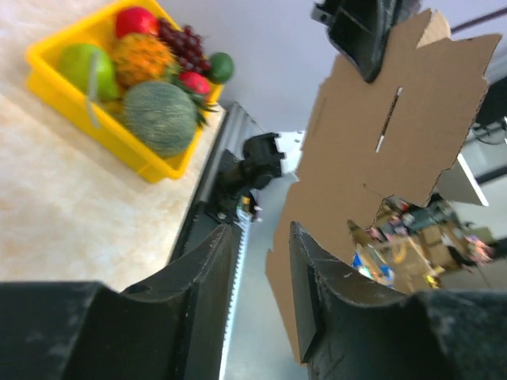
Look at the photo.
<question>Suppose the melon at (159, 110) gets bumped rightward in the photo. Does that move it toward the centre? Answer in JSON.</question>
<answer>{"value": "yes"}</answer>
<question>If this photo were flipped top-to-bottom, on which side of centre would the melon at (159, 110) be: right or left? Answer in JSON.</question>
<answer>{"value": "left"}</answer>
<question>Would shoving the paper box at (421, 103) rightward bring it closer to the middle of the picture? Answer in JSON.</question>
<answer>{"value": "no"}</answer>
